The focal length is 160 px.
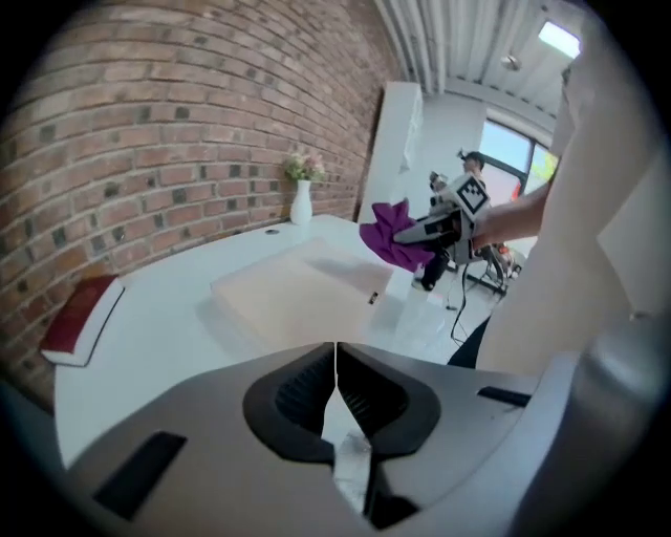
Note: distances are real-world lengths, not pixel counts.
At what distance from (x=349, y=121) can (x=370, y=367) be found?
130.2cm

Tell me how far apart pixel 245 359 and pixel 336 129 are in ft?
3.779

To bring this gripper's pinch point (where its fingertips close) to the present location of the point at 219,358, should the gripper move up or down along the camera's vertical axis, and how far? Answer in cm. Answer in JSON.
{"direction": "down", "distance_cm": 8.8}

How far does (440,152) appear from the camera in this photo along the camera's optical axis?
1800 mm

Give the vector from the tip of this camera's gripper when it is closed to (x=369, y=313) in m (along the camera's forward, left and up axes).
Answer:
(0.136, -0.044, -0.021)

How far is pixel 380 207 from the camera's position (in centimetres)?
26.8

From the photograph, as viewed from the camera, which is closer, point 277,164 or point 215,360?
point 215,360

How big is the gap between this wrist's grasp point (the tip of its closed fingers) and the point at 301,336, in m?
0.101

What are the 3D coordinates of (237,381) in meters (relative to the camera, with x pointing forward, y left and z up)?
(0.057, 0.046, -0.054)

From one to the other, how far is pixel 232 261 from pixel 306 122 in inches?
28.57

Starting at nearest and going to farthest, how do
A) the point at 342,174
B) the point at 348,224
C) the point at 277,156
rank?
the point at 277,156
the point at 348,224
the point at 342,174

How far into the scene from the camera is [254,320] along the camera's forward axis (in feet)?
0.627

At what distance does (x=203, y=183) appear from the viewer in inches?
15.10

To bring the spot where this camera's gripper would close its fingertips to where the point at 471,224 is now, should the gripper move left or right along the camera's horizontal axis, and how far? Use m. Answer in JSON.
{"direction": "right", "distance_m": 0.219}

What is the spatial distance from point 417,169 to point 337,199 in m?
1.779

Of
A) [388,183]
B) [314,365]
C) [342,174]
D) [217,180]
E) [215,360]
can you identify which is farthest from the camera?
[388,183]

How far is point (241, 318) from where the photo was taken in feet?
0.624

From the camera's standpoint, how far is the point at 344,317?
0.230 meters

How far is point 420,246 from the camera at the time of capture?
265mm

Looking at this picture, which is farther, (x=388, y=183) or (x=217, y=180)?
(x=388, y=183)

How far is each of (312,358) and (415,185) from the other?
271.0 cm

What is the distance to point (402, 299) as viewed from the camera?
1.293 feet

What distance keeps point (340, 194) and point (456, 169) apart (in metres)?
2.056

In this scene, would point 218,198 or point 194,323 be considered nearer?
point 194,323

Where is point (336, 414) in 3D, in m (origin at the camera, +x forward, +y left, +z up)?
(0.165, 0.001, -0.196)

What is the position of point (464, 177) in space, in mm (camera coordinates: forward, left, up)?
(206, -216, 151)

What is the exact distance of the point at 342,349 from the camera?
9.6 centimetres
